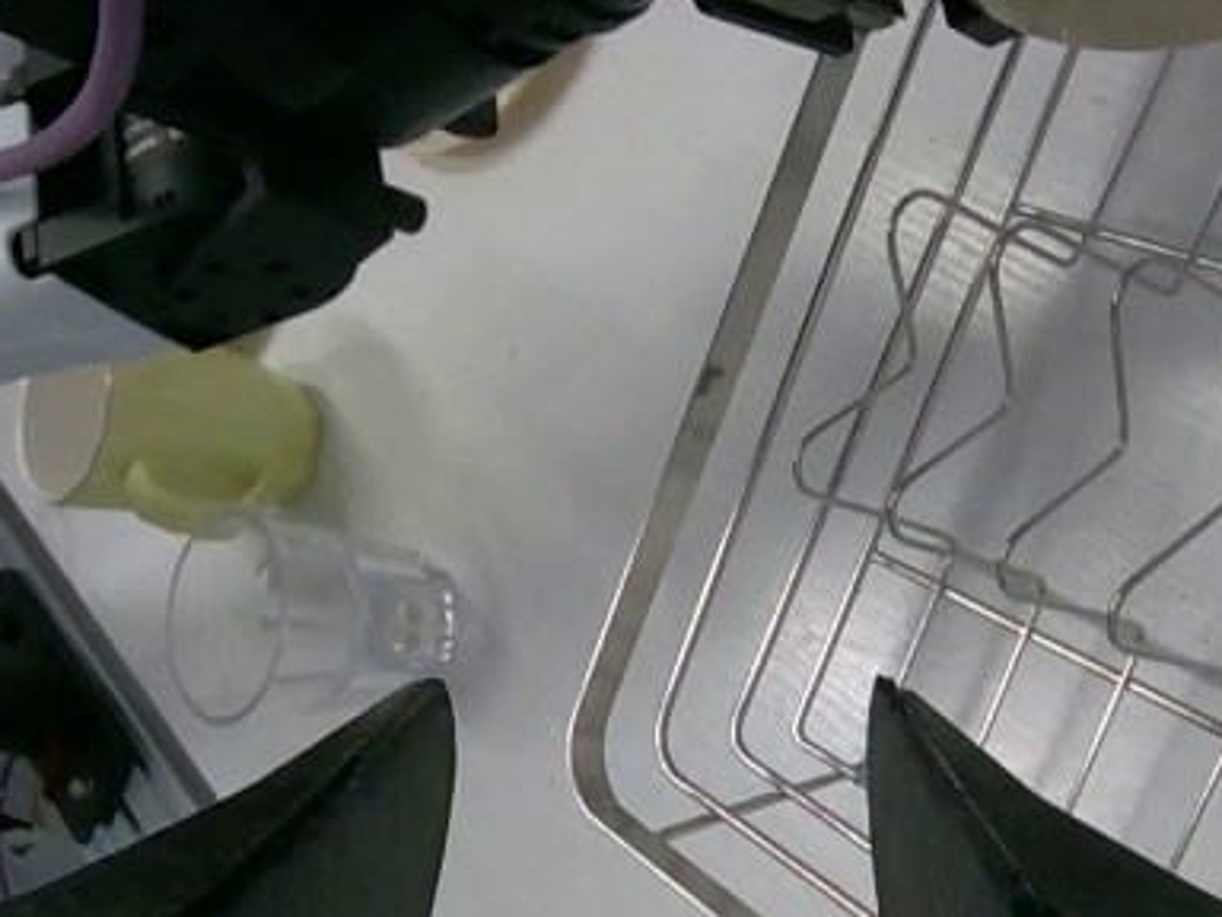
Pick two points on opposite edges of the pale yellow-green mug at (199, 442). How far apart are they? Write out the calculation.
Physical size ≈ 12.6 cm
Edge pixels: (20, 442), (316, 442)
Apparent size = 316 - 20 = 296 px
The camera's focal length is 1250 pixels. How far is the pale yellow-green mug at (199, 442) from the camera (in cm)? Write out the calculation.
Depth = focal length * physical size / apparent size = 1250 * 12.6 / 296 = 53.2 cm
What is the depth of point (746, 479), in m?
0.435
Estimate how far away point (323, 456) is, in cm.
59.9
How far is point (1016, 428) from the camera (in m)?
0.377
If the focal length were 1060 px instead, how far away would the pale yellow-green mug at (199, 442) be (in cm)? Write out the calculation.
Depth = focal length * physical size / apparent size = 1060 * 12.6 / 296 = 45.1 cm
